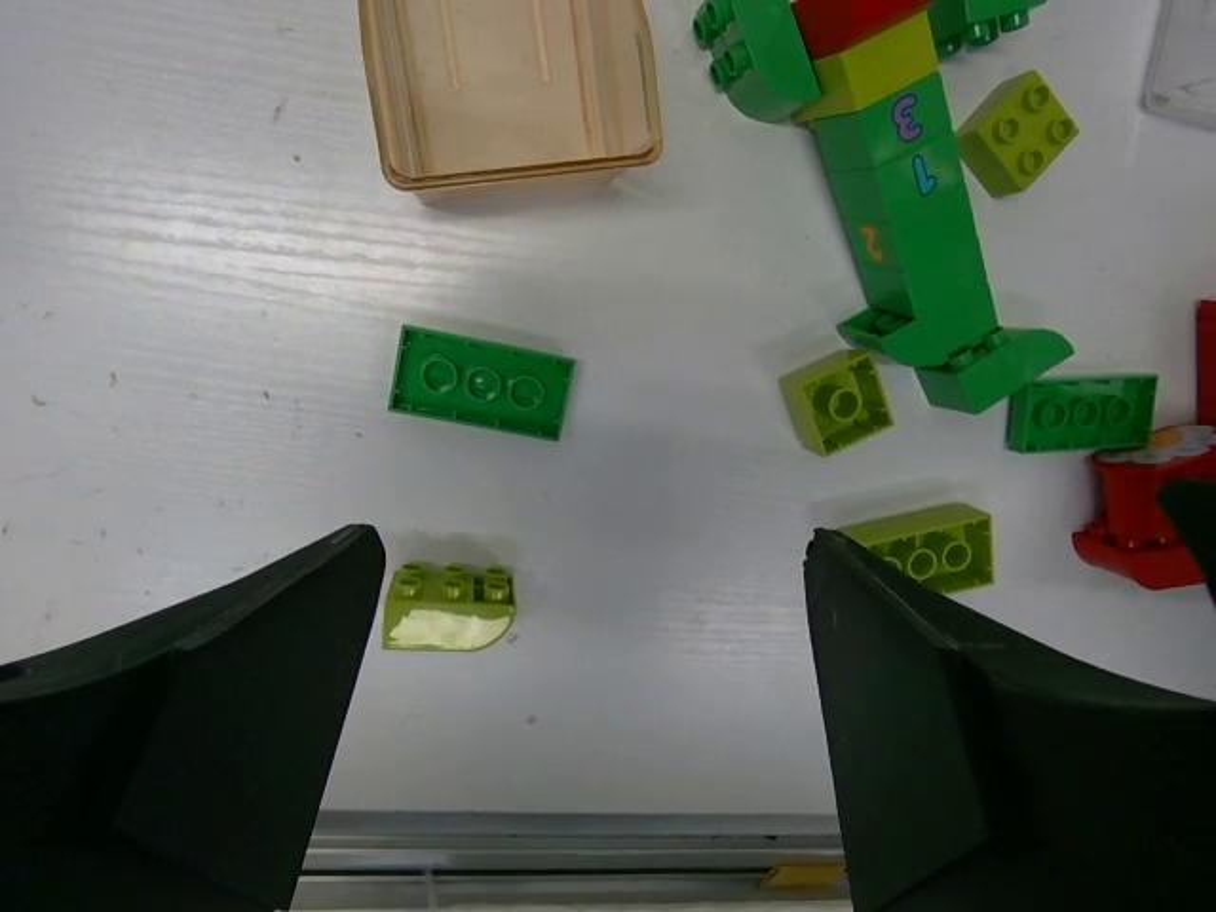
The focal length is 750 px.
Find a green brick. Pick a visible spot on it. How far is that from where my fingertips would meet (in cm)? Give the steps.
Where the fingertips would meet: at (577, 546), depth: about 14.9 cm
Green brick: at (453, 379), depth: about 27.3 cm
Forward = object depth - fingertip depth = 27.3 - 14.9 = 12.4 cm
Right of the fingertips: about -5.1 cm
Down from the fingertips: about -4.7 cm
Distance = sqrt(forward^2 + right^2 + down^2) = sqrt(12.4^2 + (-5.1)^2 + (-4.7)^2) = 14.2 cm
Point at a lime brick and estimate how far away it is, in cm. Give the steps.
Location: (838, 407)
Edge pixels: (793, 421), (881, 384)
Apparent size = sqrt((881 - 793)^2 + (421 - 384)^2) = 95 px
Actual size: about 3.6 cm
Depth = focal length * actual size / apparent size = 750 * 3.6 / 95 = 28.4 cm
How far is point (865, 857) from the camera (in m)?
0.107
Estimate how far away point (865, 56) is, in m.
0.237
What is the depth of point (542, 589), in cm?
30.6
